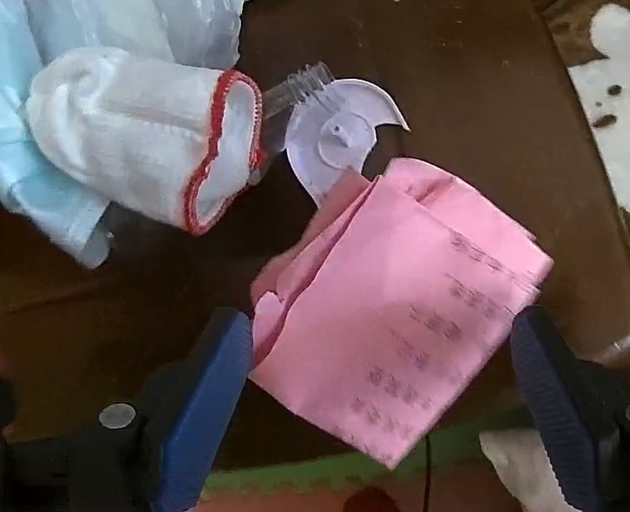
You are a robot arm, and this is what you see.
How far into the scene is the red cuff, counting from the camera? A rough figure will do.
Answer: 127 mm
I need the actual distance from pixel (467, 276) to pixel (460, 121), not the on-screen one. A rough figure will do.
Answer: 59 mm
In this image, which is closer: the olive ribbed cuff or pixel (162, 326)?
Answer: This image doesn't seem to have an olive ribbed cuff in it.
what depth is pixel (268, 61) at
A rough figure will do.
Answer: 184 mm
